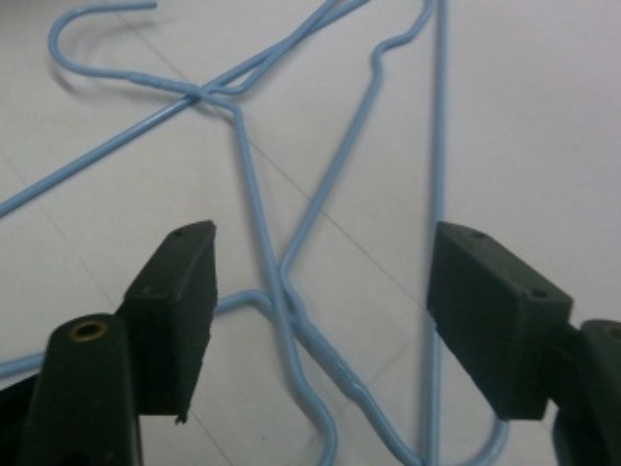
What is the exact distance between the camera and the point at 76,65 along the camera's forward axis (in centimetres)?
20.1

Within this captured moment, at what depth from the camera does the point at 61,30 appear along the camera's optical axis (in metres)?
0.209

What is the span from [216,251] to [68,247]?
2.42 inches

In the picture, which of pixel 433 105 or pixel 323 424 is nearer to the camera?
pixel 323 424

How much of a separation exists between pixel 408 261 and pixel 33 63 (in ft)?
0.698

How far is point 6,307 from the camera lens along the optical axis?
156mm

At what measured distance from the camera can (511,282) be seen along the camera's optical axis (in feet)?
0.247

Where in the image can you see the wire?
[262,224]

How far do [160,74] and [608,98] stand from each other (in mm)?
240

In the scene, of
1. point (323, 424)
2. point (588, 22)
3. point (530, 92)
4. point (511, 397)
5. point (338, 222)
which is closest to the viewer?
point (511, 397)

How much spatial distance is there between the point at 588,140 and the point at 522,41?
7.3cm

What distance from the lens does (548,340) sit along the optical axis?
72 mm

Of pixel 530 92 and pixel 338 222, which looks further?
pixel 530 92

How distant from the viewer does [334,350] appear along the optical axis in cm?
16.1

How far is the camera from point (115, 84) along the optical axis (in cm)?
20.9

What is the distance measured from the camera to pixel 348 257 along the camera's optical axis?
0.180 metres

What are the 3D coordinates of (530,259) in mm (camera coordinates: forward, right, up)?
(188, 95, -11)

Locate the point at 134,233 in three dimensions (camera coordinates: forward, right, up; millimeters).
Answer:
(175, -75, 0)
